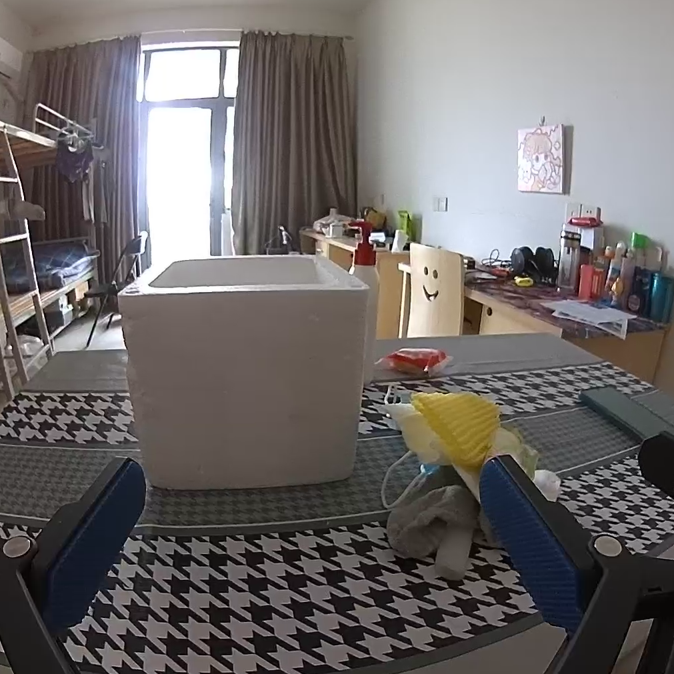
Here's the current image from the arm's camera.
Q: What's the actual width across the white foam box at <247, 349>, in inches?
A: I'd estimate 7 in.
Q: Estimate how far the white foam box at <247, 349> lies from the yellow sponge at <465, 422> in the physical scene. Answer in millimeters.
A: Close to 170 mm.
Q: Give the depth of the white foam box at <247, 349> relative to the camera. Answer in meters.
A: Close to 0.27 m.
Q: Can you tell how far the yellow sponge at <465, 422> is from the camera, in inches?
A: It's 11 in away.
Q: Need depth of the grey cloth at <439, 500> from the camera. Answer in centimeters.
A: 27 cm, roughly.
